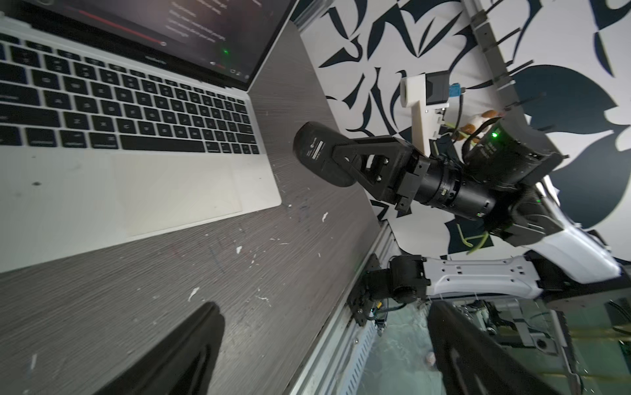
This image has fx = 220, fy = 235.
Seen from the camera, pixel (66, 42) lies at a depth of 23 centimetres.
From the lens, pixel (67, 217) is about 19 centimetres away.
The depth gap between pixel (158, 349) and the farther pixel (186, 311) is 18 centimetres.
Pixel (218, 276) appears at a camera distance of 28 centimetres.
